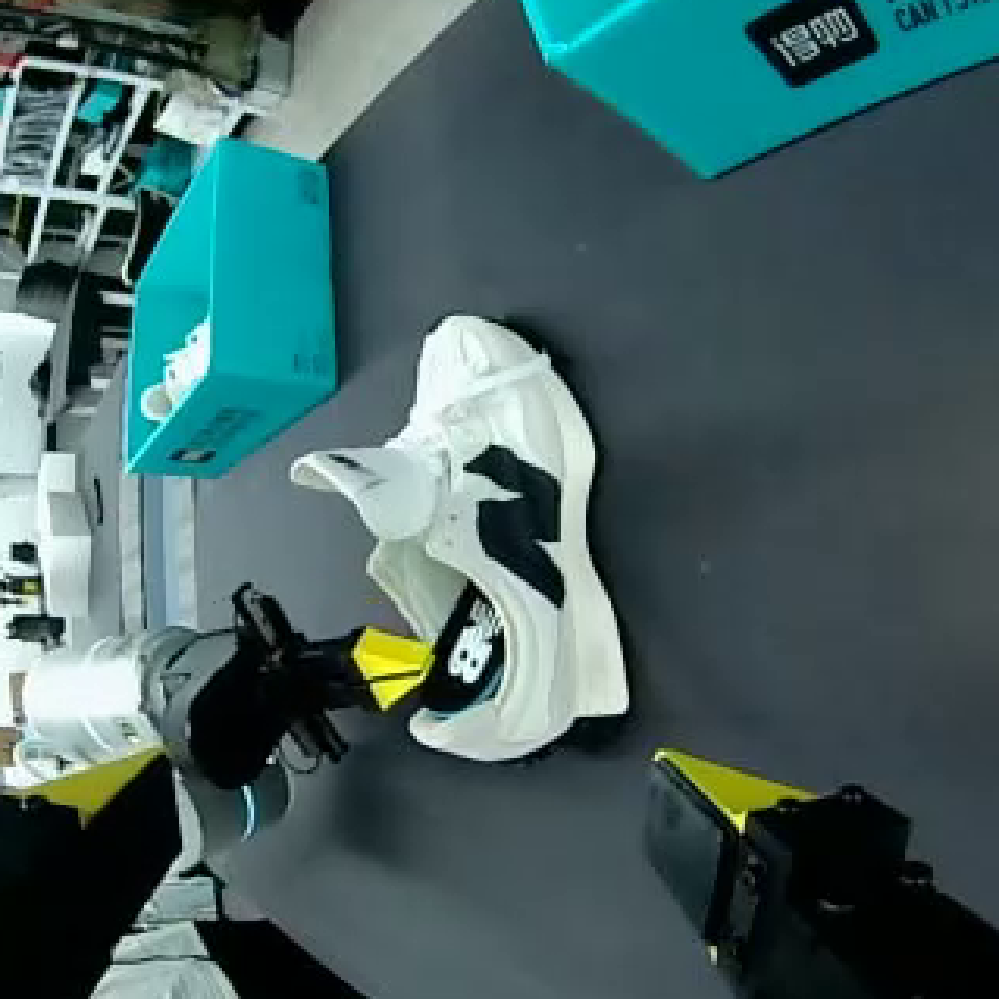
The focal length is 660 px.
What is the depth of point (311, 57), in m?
2.620
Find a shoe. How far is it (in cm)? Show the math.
Pixel: (474, 502)
Edge pixels: (379, 588), (586, 491)
Size in pixels = √((586 - 379)² + (588 - 491)²) = 229 px
True size ≈ 13.5 cm
Depth = focal length × true size / size in pixels = 660 × 13.5 / 229 = 38.9 cm
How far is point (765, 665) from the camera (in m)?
0.298
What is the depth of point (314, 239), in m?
0.667
